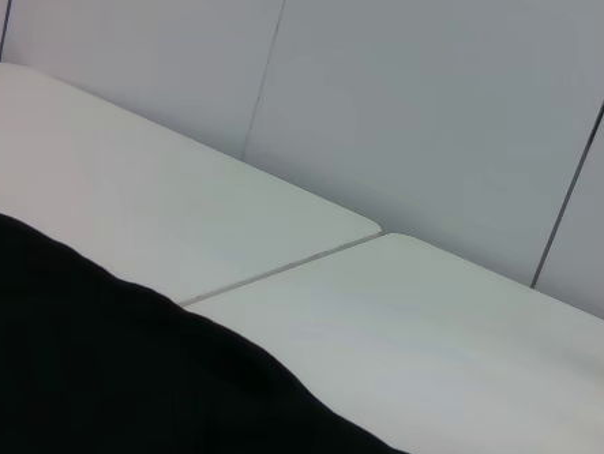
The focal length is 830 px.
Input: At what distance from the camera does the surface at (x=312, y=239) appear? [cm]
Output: Approximately 81.4cm.
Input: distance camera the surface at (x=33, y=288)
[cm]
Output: Approximately 53.6cm.
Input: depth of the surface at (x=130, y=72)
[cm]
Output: Approximately 107.0cm.
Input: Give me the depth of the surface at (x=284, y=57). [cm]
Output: Approximately 97.8cm.
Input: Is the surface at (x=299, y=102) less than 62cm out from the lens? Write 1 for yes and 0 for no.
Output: 0
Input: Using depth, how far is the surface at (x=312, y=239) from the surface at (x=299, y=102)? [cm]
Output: Approximately 23.2cm.
